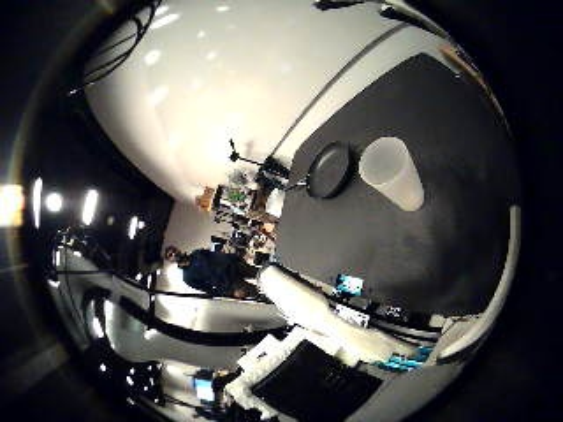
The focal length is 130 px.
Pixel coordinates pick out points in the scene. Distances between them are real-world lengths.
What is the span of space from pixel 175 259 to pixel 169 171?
5.996 feet

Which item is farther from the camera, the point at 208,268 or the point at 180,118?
the point at 208,268

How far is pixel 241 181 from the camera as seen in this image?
168.7cm

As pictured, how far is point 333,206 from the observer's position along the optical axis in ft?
1.694

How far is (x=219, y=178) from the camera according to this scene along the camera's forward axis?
6.990 ft

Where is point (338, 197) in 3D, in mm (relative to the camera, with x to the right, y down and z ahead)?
(225, -39, 502)

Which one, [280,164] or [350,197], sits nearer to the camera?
[350,197]

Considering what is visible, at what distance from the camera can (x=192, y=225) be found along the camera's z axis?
17.852 ft

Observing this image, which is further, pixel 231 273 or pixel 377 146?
pixel 231 273

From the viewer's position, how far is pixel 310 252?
551 millimetres

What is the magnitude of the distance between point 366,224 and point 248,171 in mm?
1600

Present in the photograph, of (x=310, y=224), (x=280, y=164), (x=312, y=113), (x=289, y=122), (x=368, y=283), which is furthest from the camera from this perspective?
(x=280, y=164)

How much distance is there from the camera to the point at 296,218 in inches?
29.79

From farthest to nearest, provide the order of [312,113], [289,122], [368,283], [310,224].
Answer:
[289,122] > [312,113] > [310,224] > [368,283]

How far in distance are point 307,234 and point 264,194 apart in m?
1.277

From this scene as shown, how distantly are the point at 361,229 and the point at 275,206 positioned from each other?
3.745 feet

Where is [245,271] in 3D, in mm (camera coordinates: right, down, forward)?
(-493, 892, 1765)

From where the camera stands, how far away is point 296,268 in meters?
0.600

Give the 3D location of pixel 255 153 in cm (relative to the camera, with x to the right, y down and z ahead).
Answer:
(-25.4, -55.8, 133.1)

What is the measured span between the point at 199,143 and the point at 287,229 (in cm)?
133.4

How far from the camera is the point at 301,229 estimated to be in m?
0.674

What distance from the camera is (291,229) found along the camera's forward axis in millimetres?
772

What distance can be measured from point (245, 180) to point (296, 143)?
880mm
